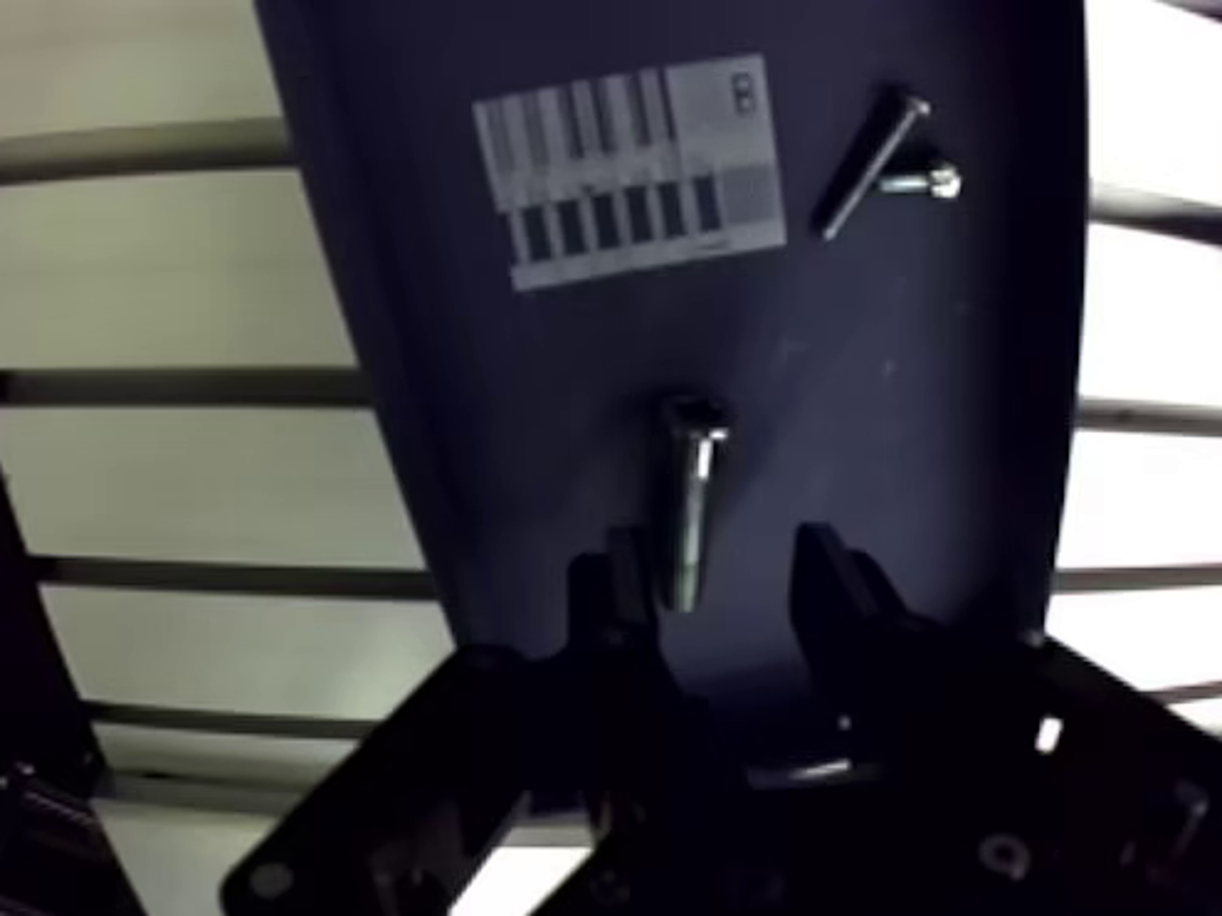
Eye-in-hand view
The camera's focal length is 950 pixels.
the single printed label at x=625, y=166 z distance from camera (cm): 16
